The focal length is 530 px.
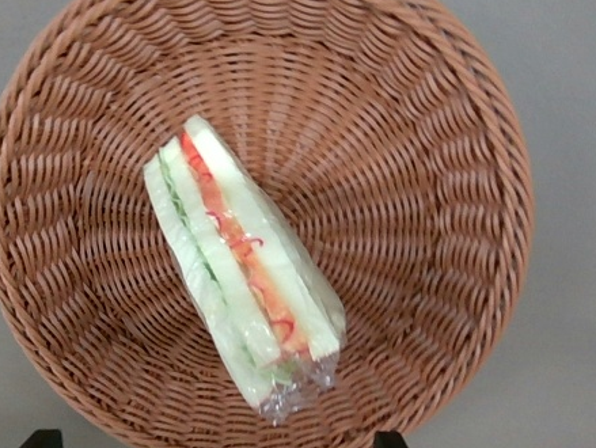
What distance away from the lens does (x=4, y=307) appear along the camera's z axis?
0.280 m

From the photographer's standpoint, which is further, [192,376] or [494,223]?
[192,376]

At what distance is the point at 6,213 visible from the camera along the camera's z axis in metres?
0.273

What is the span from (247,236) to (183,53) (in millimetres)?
122

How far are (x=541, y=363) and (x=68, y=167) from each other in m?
0.331

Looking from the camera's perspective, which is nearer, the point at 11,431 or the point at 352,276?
the point at 352,276

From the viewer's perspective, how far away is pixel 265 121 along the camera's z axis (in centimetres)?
30.5

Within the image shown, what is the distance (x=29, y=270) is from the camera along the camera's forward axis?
0.944ft

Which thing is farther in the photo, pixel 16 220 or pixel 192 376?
pixel 192 376

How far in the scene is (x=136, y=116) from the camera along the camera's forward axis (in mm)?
302

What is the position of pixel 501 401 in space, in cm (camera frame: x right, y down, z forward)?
(14.2, 12.4, 36.8)

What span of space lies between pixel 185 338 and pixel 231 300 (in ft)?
0.392

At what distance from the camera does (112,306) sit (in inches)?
12.94

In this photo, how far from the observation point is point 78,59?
26.2cm

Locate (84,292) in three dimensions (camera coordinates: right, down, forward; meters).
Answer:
(-0.135, 0.043, 0.322)

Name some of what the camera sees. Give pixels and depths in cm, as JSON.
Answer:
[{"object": "sandwich", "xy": [245, 270], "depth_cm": 23.4}]

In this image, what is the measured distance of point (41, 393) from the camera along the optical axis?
34.9cm

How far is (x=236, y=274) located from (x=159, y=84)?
130 mm
